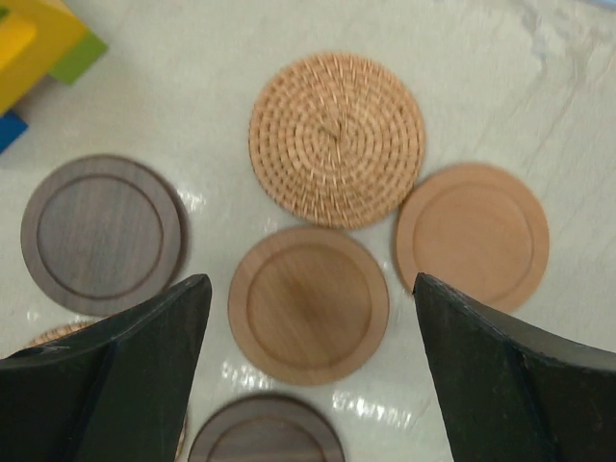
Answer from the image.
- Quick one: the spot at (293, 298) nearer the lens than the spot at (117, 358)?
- Nope.
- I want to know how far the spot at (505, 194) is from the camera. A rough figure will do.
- It's 0.22 meters away.
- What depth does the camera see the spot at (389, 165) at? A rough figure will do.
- The spot at (389, 165) sits about 0.21 meters away.
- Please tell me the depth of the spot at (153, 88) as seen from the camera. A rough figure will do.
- 0.21 meters.
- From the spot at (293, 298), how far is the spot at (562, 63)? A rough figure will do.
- Looks like 0.21 meters.
